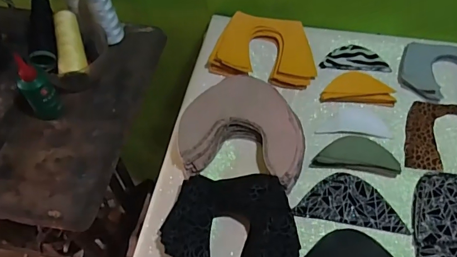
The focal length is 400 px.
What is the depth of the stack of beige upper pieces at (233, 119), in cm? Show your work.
Endpoints: (177, 133), (303, 133)
Physical size ≈ 18.4 cm
Size in pixels = 303 - 177 = 126 px
Distance = focal length · physical size / size in pixels = 400 · 18.4 / 126 = 58.4 cm
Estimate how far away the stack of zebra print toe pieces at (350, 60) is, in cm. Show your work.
Endpoints: (318, 65), (391, 69)
Physical size ≈ 12.5 cm
Size in pixels = √((391 - 318)² + (69 - 65)²) = 73 px
Distance = focal length · physical size / size in pixels = 400 · 12.5 / 73 = 68.5 cm
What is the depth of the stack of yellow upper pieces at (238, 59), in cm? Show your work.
Endpoints: (210, 53), (317, 74)
Physical size ≈ 18.2 cm
Size in pixels = √((317 - 210)² + (74 - 53)²) = 109 px
Distance = focal length · physical size / size in pixels = 400 · 18.2 / 109 = 66.8 cm
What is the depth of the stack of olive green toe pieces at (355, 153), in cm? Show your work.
Endpoints: (313, 158), (401, 170)
Physical size ≈ 12.7 cm
Size in pixels = √((401 - 313)² + (170 - 158)²) = 89 px
Distance = focal length · physical size / size in pixels = 400 · 12.7 / 89 = 57.1 cm
